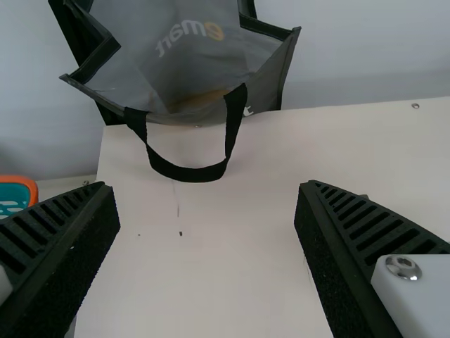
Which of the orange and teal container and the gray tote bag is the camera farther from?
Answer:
the gray tote bag
